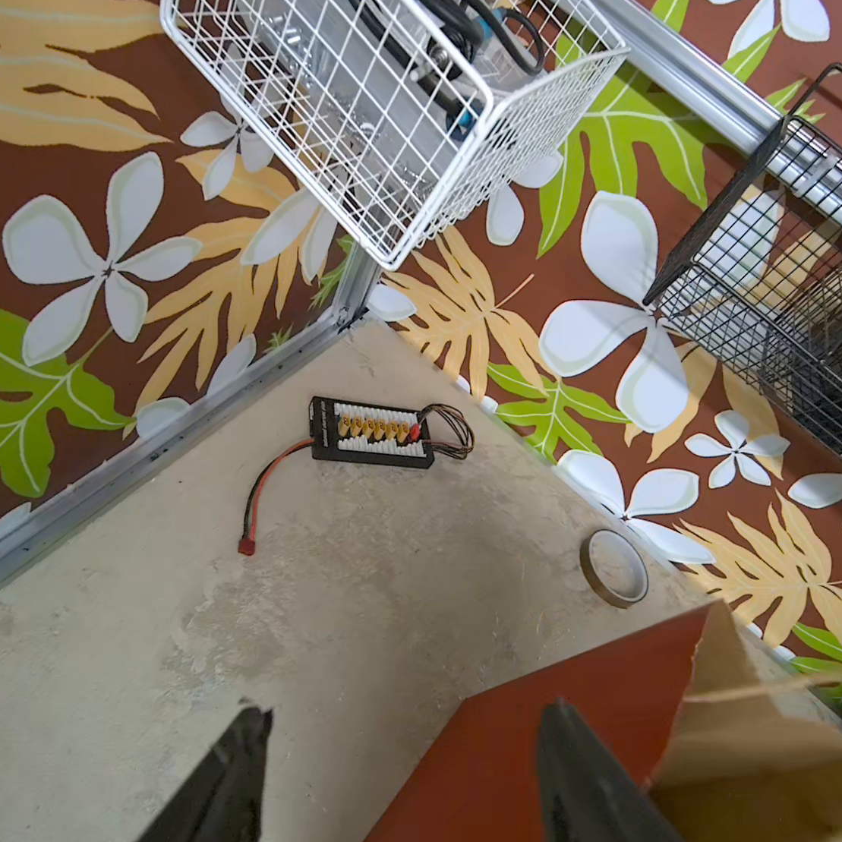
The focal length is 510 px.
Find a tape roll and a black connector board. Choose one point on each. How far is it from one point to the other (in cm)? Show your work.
Tape roll: pixel (609, 547), depth: about 63.4 cm
Black connector board: pixel (361, 433), depth: about 55.7 cm
Difference across the image: about 32.7 cm
Depth difference = 63.4 - 55.7 = 7.7 cm
Straight-line distance = sqrt(difference across the image^2 + depth difference^2) = sqrt(32.7^2 + 7.7^2) = 33.6 cm
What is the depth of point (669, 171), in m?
0.48
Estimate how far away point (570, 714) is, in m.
0.09
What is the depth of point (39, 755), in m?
0.33
